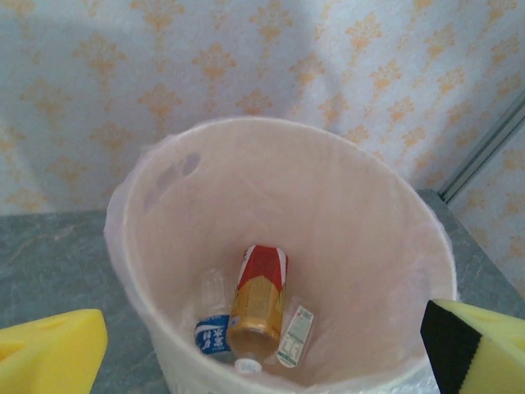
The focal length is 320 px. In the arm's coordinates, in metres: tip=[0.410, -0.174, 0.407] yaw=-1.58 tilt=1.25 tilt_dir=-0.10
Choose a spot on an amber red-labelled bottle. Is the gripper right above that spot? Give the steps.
Amber red-labelled bottle: at (258, 298)
Spot straight below the gripper: below the image
Offset right in the image ≈ 0.059 m
Offset up in the image ≈ 0.151 m
Image right, in the arm's axes = (cos(yaw), sin(yaw)) = (cos(-1.58), sin(-1.58)) = (-0.009, -1.000)
Image up, in the arm's axes = (-sin(yaw), cos(yaw)) = (1.000, -0.009)
Move = offset right × image right + offset up × image up = 0.059 × (-0.009, -1.000) + 0.151 × (1.000, -0.009) = (0.150, -0.060) m
Target = tip + move = (0.410, -0.174) + (0.150, -0.060) = (0.560, -0.234) m
Length of the move = √(0.150² + (-0.060)²) = 0.162 m
Lined up (within 0.02 m)? 0.162 ≥ 0.02, so no
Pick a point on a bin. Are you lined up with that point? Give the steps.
Bin: at (283, 128)
Spot straight below the gripper: below the image
Offset right in the image ≈ 0.047 m
Offset up in the image ≈ 0.257 m
Image right, in the arm's axes = (cos(yaw), sin(yaw)) = (cos(-1.58), sin(-1.58)) = (-0.009, -1.000)
Image up, in the arm's axes = (-sin(yaw), cos(yaw)) = (1.000, -0.009)
Move = offset right × image right + offset up × image up = 0.047 × (-0.009, -1.000) + 0.257 × (1.000, -0.009) = (0.257, -0.049) m
Target = tip + move = (0.410, -0.174) + (0.257, -0.049) = (0.667, -0.223) m
Length of the move = √(0.257² + (-0.049)²) = 0.262 m
Lined up (within 0.02 m)? 0.262 ≥ 0.02, so no
